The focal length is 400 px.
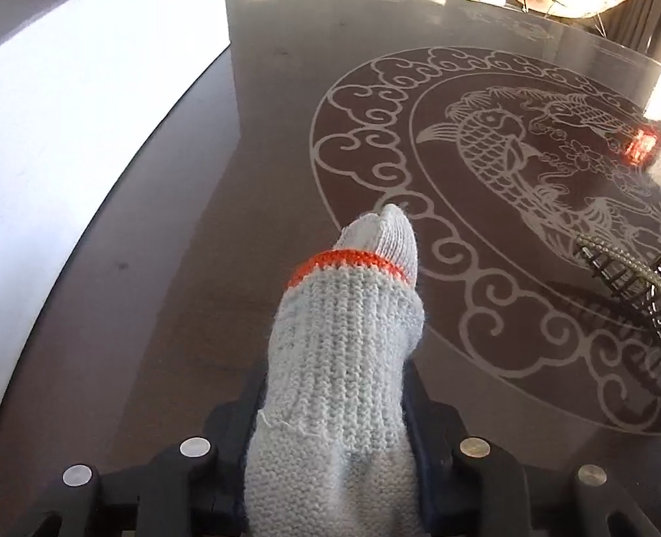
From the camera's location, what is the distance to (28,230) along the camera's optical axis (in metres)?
0.131

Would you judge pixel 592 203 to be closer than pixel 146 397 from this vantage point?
No

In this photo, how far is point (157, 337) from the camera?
0.140 m

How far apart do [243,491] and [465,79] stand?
0.294 meters

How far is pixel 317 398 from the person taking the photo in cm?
8.8

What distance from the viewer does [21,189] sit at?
0.124 metres

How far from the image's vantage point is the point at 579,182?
0.200m

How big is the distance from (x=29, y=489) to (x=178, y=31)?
260 mm

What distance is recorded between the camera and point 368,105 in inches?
9.22

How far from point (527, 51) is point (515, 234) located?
0.879 feet

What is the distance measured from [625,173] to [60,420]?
334 mm

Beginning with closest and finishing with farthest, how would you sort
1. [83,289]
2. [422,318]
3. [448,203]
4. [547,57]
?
[422,318]
[83,289]
[448,203]
[547,57]

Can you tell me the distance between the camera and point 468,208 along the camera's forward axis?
182 millimetres

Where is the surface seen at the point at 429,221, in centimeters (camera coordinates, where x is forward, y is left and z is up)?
(17.6, -4.5, 2.1)

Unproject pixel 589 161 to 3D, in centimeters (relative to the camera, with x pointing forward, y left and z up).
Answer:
(21.3, -16.7, 6.9)

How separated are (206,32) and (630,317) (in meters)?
0.320

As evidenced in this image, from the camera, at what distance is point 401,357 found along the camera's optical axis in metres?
0.103

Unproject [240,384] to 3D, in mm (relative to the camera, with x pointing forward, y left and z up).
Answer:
(131, 31, -40)

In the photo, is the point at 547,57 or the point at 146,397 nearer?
the point at 146,397

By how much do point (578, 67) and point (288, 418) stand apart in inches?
16.58

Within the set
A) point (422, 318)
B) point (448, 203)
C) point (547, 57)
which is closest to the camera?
point (422, 318)

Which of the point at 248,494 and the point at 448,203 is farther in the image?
the point at 448,203

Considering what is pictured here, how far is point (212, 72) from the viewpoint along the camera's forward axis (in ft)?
0.868
